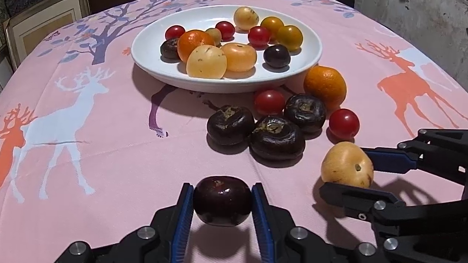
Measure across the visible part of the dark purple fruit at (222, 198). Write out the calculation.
Physical size ≈ 2.7 cm
Edges: (222, 175), (222, 226)
Size in the image = 226 − 175 = 51 px
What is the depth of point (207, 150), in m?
0.20
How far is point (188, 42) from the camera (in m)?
0.24
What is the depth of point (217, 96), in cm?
24.7
